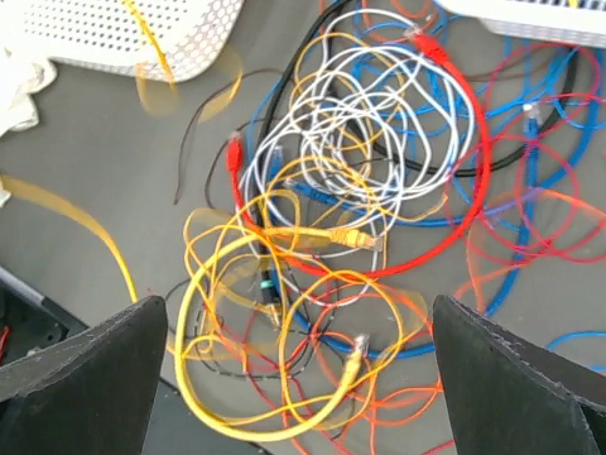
### Say the depth of pixel column 325, row 115. Use centimetres.
Roughly 44.6 cm

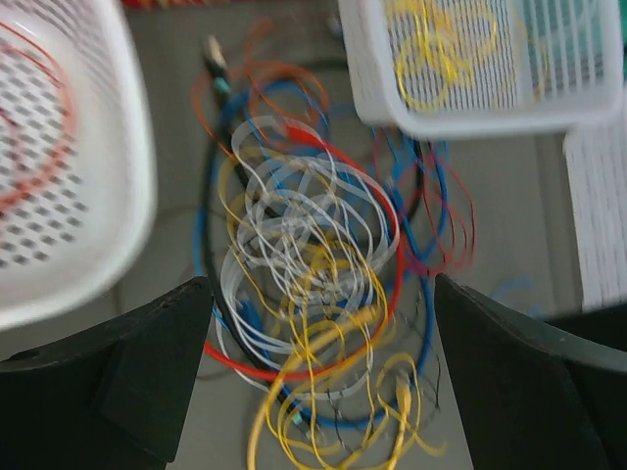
### Say the depth of pixel column 589, row 167. Use centimetres.
Roughly 52.5 cm

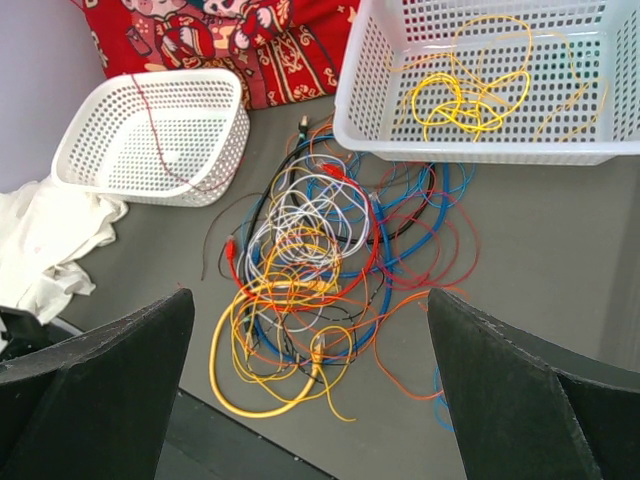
### Say the depth of pixel column 588, row 206. Use centimetres.
Roughly 45.7 cm

